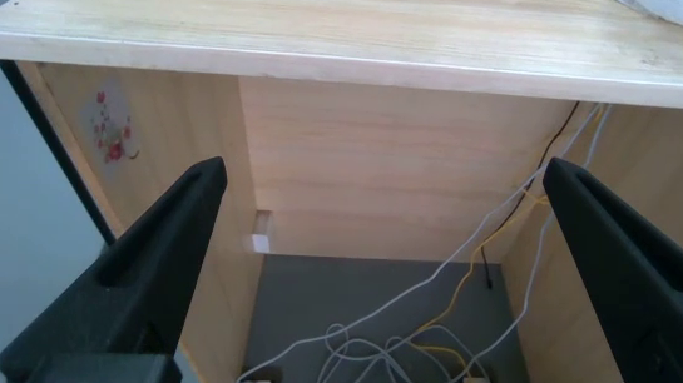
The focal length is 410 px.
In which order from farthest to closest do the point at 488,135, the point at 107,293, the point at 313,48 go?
the point at 488,135, the point at 313,48, the point at 107,293

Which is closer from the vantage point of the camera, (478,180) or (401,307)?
(478,180)

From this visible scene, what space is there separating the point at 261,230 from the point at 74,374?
39.38 inches

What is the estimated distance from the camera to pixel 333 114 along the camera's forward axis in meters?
0.859

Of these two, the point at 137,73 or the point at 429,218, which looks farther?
the point at 429,218

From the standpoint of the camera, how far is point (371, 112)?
0.853m

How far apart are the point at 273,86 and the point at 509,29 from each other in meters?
0.583

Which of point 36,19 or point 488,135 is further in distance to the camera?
point 488,135

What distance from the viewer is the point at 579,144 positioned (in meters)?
0.844

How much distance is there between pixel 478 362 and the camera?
41.84 inches

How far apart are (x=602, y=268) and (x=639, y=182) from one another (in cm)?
74.7

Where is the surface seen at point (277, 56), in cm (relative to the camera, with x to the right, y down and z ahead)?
(-4.0, -8.3, 25.6)

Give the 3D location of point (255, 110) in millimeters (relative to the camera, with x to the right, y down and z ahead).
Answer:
(-178, -163, 852)

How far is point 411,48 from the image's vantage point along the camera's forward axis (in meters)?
0.272

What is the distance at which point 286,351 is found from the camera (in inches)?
41.31

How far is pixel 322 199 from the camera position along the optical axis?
1.046 meters

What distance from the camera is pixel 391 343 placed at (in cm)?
107.9

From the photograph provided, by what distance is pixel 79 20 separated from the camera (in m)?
0.272

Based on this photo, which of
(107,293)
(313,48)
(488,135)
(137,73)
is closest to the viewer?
(107,293)

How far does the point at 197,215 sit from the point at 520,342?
3.886 ft

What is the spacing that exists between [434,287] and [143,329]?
1.163 m

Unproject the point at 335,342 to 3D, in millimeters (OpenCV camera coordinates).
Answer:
(-17, 394, 1072)

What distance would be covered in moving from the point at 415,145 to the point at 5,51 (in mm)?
752
